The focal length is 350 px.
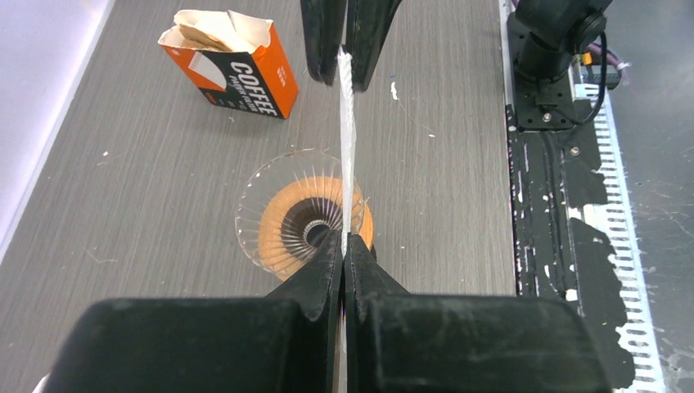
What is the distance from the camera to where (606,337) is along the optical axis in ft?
1.191

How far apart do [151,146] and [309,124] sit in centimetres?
25.1

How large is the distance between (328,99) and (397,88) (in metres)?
0.102

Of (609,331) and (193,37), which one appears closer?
(609,331)

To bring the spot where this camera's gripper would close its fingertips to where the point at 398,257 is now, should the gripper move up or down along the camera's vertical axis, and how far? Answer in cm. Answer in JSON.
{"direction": "down", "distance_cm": 5.3}

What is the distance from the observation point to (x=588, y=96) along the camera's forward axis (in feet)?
1.525

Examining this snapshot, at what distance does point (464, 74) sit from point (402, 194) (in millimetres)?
205

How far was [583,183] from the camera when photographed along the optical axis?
1.388 ft

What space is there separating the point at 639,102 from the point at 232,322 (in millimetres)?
586

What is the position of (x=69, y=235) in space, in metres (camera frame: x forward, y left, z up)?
(0.509, 0.402, -0.053)

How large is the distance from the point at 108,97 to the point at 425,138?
20.99 inches

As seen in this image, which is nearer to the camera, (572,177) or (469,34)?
(572,177)

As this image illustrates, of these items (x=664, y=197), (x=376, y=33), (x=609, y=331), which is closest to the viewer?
(x=376, y=33)

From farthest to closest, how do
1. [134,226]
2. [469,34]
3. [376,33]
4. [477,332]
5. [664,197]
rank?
[469,34] → [134,226] → [664,197] → [376,33] → [477,332]

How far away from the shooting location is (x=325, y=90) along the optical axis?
0.533 meters

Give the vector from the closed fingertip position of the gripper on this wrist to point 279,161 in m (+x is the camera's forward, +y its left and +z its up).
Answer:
(0.127, 0.050, 0.047)

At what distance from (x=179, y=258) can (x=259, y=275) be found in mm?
118

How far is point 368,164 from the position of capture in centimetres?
47.8

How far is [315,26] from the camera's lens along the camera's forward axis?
93 mm

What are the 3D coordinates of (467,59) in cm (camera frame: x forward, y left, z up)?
(51.4, -17.7, 20.4)

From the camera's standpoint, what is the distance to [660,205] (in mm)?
402

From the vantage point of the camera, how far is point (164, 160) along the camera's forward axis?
0.530 meters

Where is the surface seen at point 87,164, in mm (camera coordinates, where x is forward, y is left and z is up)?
(550, 408, 53)

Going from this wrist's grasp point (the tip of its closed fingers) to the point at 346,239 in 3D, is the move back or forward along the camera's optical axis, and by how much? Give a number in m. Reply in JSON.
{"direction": "back", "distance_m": 0.021}

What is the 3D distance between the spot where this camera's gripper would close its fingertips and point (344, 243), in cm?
2.5

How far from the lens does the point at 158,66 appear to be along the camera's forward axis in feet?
1.978
